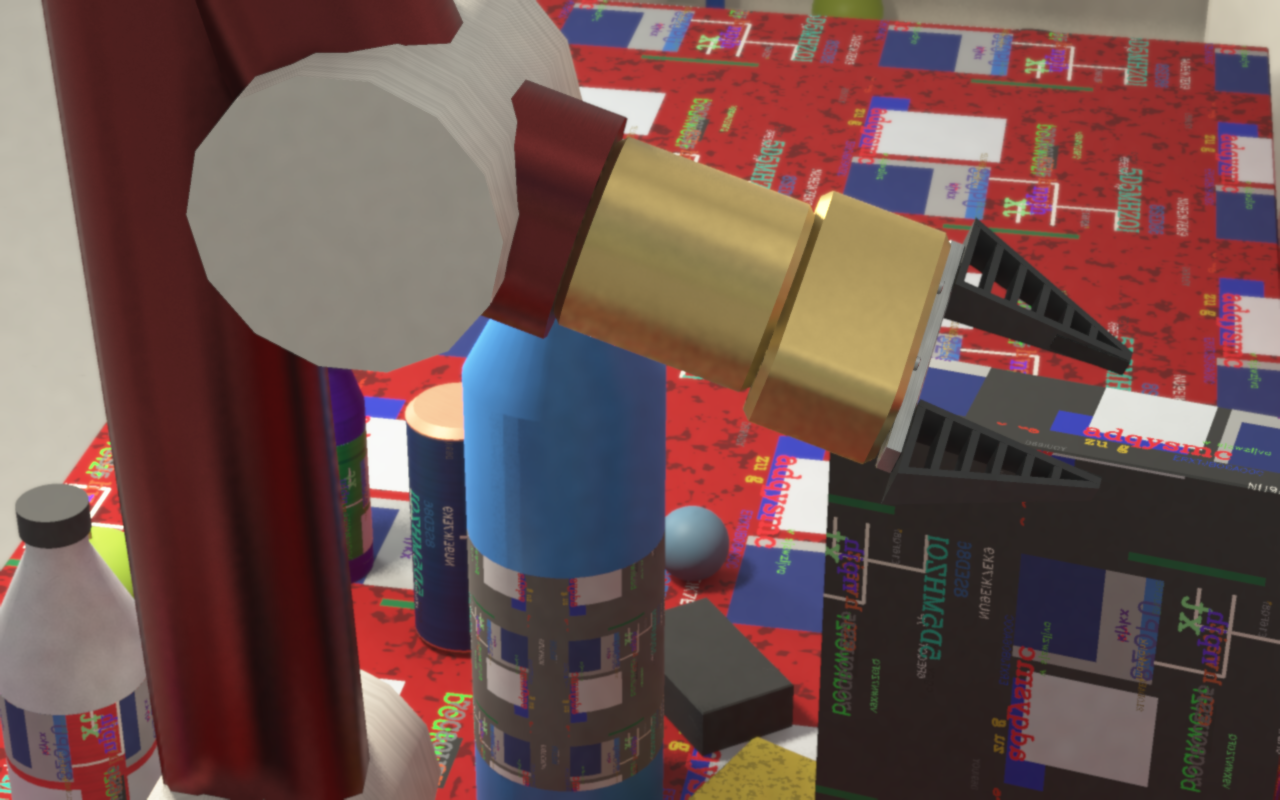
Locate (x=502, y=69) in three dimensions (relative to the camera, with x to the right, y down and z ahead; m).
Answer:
(-0.046, -0.110, 0.888)

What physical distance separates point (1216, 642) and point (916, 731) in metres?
0.132

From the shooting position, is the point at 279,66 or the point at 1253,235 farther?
the point at 1253,235

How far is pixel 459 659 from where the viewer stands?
4.477 ft

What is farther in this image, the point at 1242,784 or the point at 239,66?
the point at 1242,784

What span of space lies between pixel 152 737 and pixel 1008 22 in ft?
5.732

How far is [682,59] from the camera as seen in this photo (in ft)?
6.734

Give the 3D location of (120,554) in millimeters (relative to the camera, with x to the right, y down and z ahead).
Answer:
(-263, 78, 1355)

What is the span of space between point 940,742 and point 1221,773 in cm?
11.1

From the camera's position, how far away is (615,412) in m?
1.117

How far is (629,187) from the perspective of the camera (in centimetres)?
88.0

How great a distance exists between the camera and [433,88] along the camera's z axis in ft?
2.785

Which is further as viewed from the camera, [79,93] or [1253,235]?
[1253,235]

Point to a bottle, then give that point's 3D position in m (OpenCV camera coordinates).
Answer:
(71, 664), at (-0.235, 0.109, 1.105)

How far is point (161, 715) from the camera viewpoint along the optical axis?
1.018 metres

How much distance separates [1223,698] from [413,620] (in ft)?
1.676

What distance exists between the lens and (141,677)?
113.4cm

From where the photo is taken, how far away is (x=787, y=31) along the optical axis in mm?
2102
